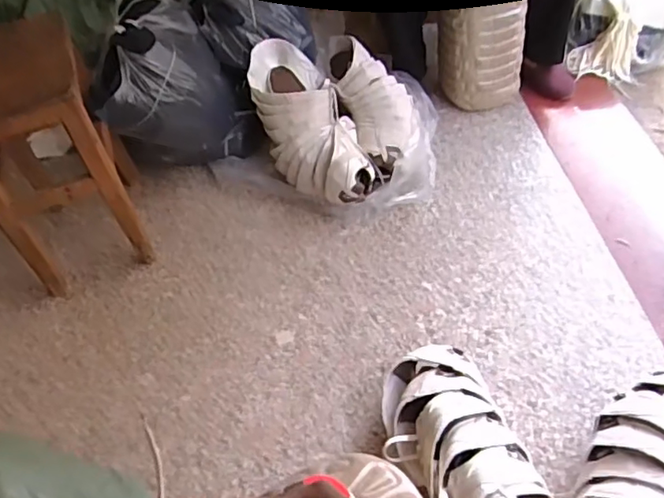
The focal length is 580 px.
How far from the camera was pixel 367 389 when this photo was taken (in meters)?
0.955

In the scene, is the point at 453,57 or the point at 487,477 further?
the point at 453,57

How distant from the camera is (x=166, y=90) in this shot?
1.170m

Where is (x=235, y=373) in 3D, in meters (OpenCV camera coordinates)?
(-0.168, 0.216, 1.003)

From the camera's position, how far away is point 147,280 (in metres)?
1.163

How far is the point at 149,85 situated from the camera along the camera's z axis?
1155mm

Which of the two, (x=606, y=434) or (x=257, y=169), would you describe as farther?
(x=257, y=169)

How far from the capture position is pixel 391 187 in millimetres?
1225

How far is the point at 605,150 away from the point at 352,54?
24.43 inches

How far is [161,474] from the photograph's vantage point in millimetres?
892

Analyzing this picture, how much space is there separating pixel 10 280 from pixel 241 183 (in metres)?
0.532

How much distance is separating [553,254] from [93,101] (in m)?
0.953

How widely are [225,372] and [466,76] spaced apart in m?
0.898

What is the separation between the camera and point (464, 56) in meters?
1.352

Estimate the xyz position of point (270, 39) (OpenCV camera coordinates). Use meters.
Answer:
(-0.139, -0.471, 1.297)

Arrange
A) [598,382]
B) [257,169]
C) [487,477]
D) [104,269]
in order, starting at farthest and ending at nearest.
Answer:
[257,169] > [104,269] > [598,382] > [487,477]

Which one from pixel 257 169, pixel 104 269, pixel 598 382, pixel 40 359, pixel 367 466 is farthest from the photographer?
pixel 257 169

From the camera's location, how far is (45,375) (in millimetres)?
1041

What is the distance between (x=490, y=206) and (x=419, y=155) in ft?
0.609

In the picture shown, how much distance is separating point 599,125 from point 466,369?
83.4cm

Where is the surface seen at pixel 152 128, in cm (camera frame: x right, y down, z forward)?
(-36.7, -24.6, 117.9)

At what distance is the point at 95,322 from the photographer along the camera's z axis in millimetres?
1107

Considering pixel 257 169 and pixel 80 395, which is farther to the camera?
pixel 257 169
